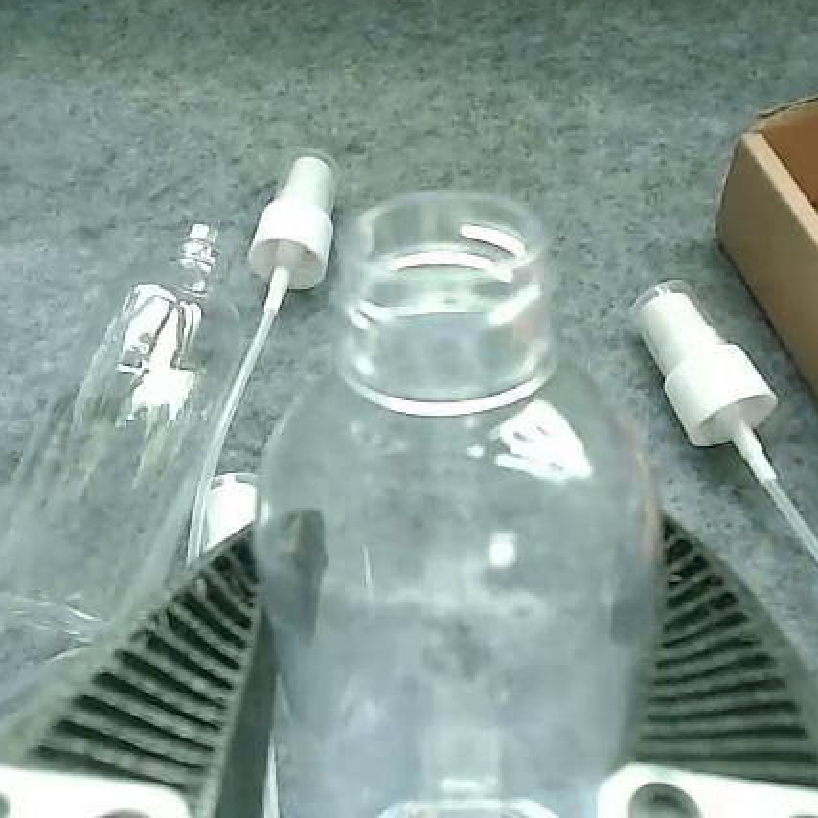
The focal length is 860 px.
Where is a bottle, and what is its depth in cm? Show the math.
Location: (87, 541)
Edges: (39, 619), (220, 288)
Span in the image = sqrt((220 - 39)**2 + (619 - 288)**2) = 377 px
Physical span ~ 10.4 cm
Distance from the camera = focal length * physical span / span in the image = 860 * 10.4 / 377 = 23.7 cm
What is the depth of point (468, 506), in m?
0.099
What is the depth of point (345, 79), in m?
0.305
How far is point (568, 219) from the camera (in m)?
0.266
